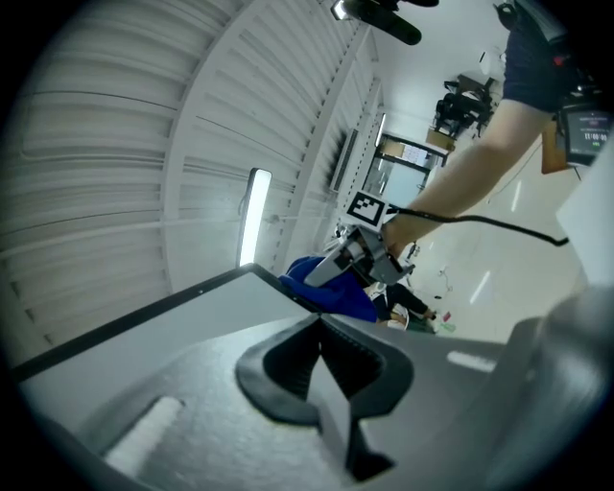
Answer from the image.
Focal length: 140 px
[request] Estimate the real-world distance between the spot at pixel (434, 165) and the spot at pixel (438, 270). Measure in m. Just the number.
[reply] 4.33
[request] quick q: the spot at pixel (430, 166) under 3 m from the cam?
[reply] No.
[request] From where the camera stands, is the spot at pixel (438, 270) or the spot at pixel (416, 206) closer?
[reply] spot at pixel (416, 206)
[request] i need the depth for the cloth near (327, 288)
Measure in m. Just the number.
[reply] 0.22
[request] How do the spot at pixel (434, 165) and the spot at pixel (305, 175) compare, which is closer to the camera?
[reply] spot at pixel (305, 175)
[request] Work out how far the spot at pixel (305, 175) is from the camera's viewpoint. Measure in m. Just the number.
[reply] 2.04
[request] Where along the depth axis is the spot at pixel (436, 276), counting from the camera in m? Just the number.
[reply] 2.25
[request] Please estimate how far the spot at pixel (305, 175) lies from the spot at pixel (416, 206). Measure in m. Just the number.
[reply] 2.09
